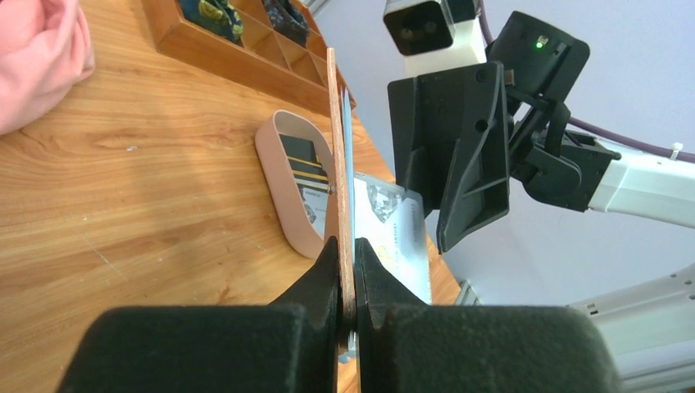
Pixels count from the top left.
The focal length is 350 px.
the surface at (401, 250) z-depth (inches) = 7.7
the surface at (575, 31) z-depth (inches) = 24.3
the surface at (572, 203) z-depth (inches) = 11.9
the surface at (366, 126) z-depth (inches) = 32.3
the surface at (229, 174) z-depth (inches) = 14.7
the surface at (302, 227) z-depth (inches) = 14.6
